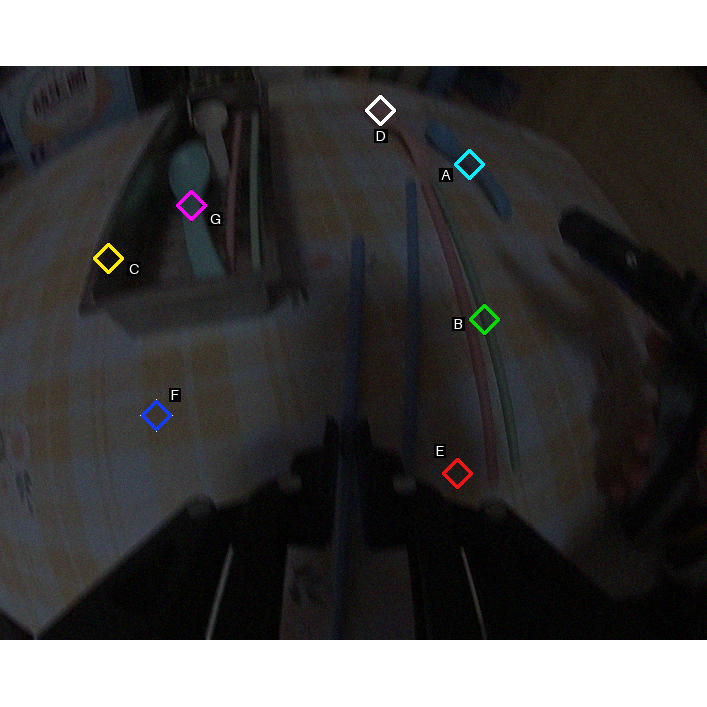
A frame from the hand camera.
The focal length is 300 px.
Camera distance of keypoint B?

16.9 centimetres.

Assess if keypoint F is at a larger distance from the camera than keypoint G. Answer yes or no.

No.

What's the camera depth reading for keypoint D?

24.7 centimetres.

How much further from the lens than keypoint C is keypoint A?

12.3 centimetres.

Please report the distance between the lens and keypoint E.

13.2 centimetres.

